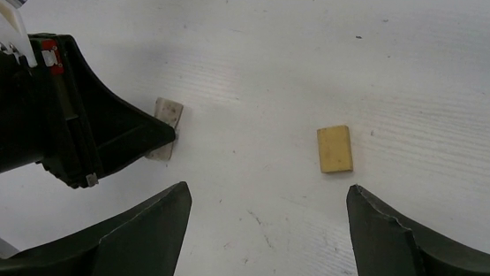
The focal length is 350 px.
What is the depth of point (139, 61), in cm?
34.3
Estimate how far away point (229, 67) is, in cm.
30.1
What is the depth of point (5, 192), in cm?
41.0
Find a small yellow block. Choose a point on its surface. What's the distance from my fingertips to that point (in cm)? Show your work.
Where the fingertips would meet: at (268, 193), depth ≈ 14.9 cm
Small yellow block: at (334, 141), depth ≈ 24.9 cm
Ahead = object depth − fingertip depth = 24.9 − 14.9 = 10.0 cm
Right of the fingertips ≈ 4.3 cm
Down from the fingertips ≈ -2.6 cm
Distance = √(ahead² + right² + down²) = √(10.0² + 4.3² + (-2.6)²) = 11.2 cm
